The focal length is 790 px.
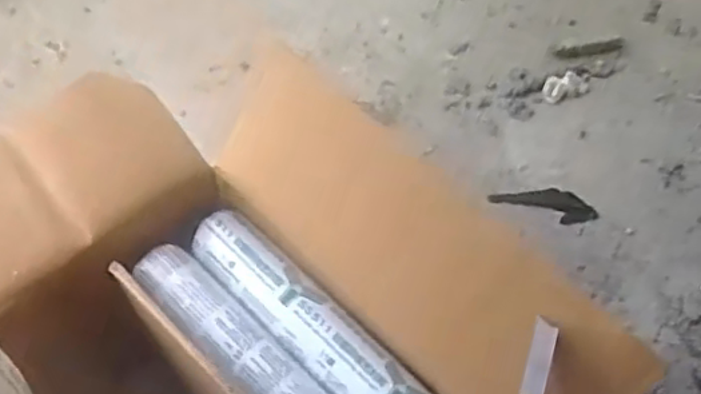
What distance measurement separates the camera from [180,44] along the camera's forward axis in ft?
2.862

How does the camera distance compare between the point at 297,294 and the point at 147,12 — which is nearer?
the point at 297,294

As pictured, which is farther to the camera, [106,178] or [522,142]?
[522,142]

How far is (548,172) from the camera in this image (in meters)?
0.833

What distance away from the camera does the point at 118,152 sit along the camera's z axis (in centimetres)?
52.9

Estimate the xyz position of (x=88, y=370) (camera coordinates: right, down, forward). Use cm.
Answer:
(-21.8, 14.4, 64.1)

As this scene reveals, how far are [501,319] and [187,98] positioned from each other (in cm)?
49.6

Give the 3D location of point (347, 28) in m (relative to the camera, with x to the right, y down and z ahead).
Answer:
(-0.004, -0.185, 0.888)

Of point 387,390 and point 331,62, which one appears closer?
point 387,390

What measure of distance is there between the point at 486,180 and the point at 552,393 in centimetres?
39.8

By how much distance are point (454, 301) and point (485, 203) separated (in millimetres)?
345

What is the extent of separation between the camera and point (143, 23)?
87.8cm

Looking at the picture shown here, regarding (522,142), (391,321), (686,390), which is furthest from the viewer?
(522,142)

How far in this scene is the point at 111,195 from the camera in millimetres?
524

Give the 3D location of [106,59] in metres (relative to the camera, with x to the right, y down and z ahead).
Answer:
(-0.264, -0.148, 0.856)

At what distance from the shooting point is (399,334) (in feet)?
1.688

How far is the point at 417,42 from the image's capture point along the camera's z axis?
2.905ft

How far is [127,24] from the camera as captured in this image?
0.876 m

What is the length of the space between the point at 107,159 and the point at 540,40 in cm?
53.6

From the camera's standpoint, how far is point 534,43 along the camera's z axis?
0.886 m

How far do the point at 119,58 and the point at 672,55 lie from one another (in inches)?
23.76

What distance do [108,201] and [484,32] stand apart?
0.515 meters

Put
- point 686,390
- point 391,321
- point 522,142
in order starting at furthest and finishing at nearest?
1. point 522,142
2. point 686,390
3. point 391,321
